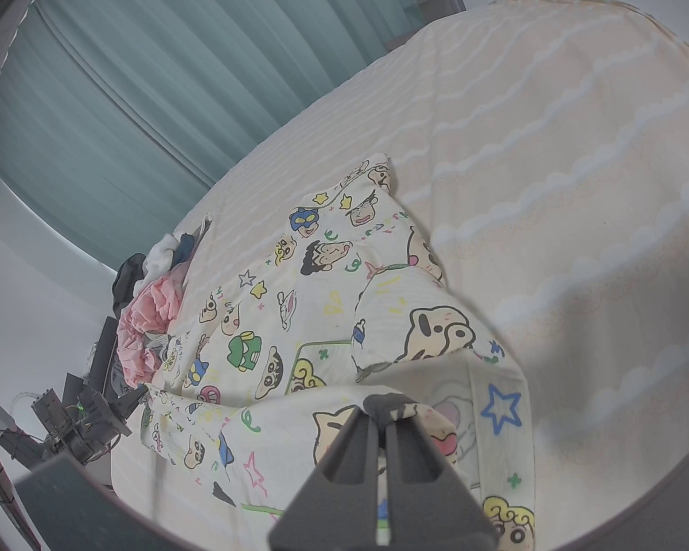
Tell me how far into the scene pixel (471,159) sits, measured from the camera.
Options: 12 centimetres | 8 centimetres | 20 centimetres | 31 centimetres
20 centimetres

Between pixel (570,272) and pixel (224,107), what's the distance?
Options: 161 centimetres | 262 centimetres | 61 centimetres | 99 centimetres
161 centimetres

What's the 3D distance pixel (376,257) to pixel (402,310)?
Options: 3 centimetres | 6 centimetres | 4 centimetres
6 centimetres

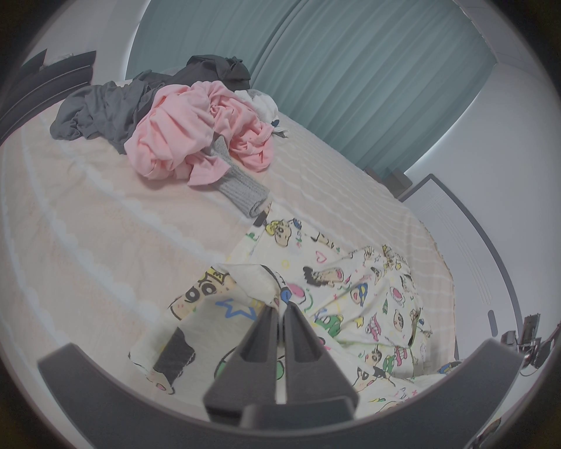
Tell me how far into the scene pixel (387,279) sits, measured from the camera.
Options: 212 centimetres | 112 centimetres | 31 centimetres | 59 centimetres
31 centimetres

Between pixel (405,299) and pixel (267,240), what's the distance?
Options: 70 centimetres | 39 centimetres
39 centimetres

What's the 3D distance pixel (348,183) to pixel (169,261)?
Options: 117 centimetres | 38 centimetres | 67 centimetres | 205 centimetres
67 centimetres

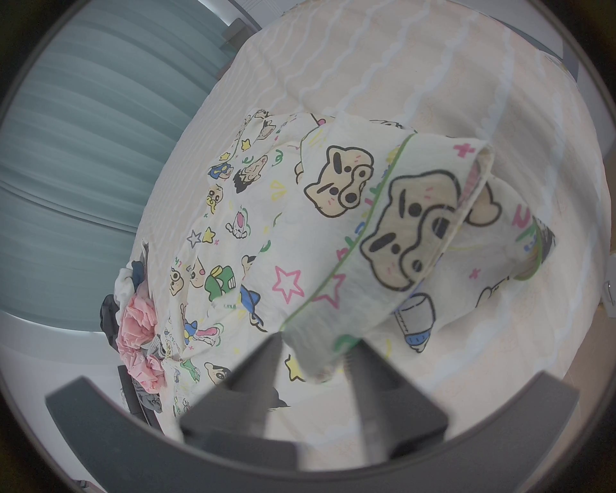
Tell me how far into the scene pixel (212,147) sits, measured from the camera.
Options: 72 centimetres | 156 centimetres | 15 centimetres | 33 centimetres
33 centimetres

Between pixel (310,262) and pixel (196,182), what's the distance?
Options: 38 centimetres | 80 centimetres
38 centimetres

What's the 3D distance pixel (362,171) to pixel (227,363)?
Options: 13 centimetres | 21 centimetres | 8 centimetres | 36 centimetres
21 centimetres

